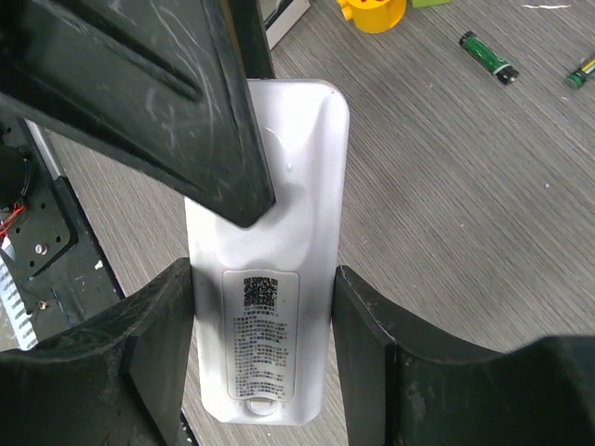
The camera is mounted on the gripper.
The distance of the surface at (x=392, y=378) from the surface at (x=157, y=232) is about 30 centimeters.
From the camera's viewpoint, the farther of the surface at (x=221, y=185) and the surface at (x=444, y=133) is the surface at (x=444, y=133).
The photo places the surface at (x=481, y=265) at a depth of 26 centimeters.
